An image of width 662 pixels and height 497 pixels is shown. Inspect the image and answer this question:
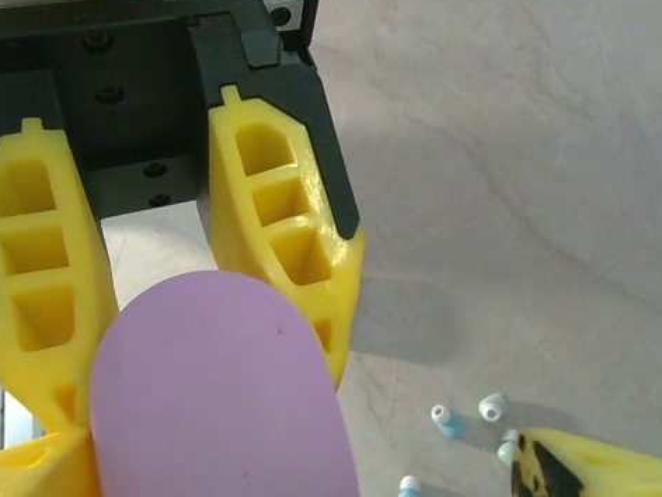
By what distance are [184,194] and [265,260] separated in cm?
6.5

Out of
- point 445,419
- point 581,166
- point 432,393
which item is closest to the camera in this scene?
point 445,419

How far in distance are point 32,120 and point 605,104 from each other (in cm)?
52.8

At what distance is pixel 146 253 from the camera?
44.6 cm

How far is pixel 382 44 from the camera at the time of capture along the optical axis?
0.561 meters

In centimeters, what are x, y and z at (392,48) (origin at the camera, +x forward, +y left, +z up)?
(55.8, -6.1, 20.1)

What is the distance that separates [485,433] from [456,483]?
0.129 feet

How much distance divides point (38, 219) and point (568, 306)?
15.68 inches

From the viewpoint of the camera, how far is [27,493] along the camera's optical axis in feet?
0.221

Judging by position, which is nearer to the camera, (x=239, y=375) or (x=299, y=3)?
(x=239, y=375)

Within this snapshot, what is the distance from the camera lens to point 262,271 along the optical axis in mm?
108

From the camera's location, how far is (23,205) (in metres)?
0.102

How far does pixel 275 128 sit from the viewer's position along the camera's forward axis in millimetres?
113

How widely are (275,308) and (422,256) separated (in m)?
0.354

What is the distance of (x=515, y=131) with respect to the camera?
50.2 centimetres

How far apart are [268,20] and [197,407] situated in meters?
0.084

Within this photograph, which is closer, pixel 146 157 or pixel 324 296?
pixel 324 296

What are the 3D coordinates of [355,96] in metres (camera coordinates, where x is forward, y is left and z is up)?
(0.527, -0.023, 0.145)

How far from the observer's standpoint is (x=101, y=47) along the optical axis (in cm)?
11.5

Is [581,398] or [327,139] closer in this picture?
[327,139]

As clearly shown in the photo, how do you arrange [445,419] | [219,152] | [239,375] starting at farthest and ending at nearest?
1. [445,419]
2. [219,152]
3. [239,375]

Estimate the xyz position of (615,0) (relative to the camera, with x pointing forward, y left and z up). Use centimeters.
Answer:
(58.7, -29.5, 25.8)

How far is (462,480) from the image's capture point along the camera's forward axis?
0.359 m
